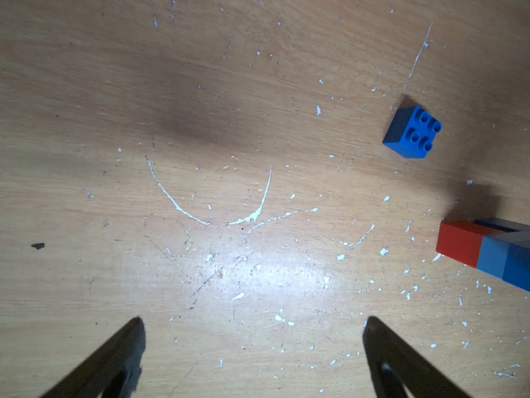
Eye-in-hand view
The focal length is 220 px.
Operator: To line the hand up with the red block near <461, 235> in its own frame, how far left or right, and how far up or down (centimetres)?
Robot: The gripper should go 22.2 cm right and 4.6 cm down.
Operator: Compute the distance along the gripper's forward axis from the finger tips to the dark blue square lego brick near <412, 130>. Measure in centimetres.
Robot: Roughly 13.2 cm.
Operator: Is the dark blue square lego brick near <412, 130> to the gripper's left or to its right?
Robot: Confirmed: right.
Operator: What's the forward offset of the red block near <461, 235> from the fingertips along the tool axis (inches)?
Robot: Close to 5.0 in.
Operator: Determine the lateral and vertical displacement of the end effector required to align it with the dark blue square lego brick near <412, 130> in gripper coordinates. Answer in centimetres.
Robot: Go 14.2 cm right and 5.2 cm up.
